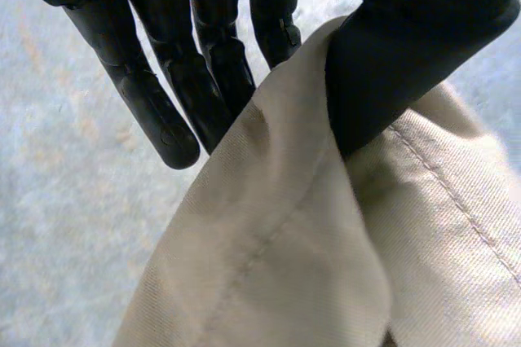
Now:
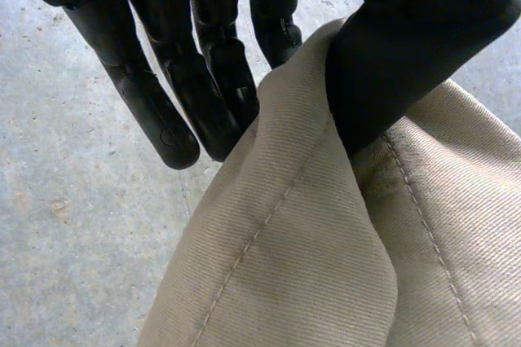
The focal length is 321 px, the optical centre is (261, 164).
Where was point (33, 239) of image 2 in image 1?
[102, 168]
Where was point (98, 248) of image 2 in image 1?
[163, 178]
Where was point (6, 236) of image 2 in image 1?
[79, 164]
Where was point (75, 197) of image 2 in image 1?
[138, 126]
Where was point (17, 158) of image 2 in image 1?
[80, 86]
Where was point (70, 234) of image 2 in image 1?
[136, 163]
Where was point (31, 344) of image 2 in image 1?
[112, 264]
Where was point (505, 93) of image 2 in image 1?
out of view
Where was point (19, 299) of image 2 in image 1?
[96, 223]
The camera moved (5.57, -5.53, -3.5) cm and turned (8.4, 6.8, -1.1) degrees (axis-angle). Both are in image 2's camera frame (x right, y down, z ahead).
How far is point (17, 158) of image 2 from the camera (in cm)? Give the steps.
In image 1: (80, 86)
Lens distortion: small
Without the rotation = (80, 86) rotated by (-8.4, -6.8, 1.1) degrees = (33, 126)
Disparity in y = 126 - 158 = -32 px
Pixels from centre = 126 - 164 = -38 px
Depth = (focal length * move down - pixels from centre * move ahead) / disparity = (321 * (-5.53) - (-38) * (-3.5)) / (-32) = (-1775.13 - 133) / (-32) = -1908.13 / (-32) = 59.6 cm
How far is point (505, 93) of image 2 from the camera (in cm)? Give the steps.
In image 1: out of view, so can't triangulate
Estimated depth ~ 106.0 cm
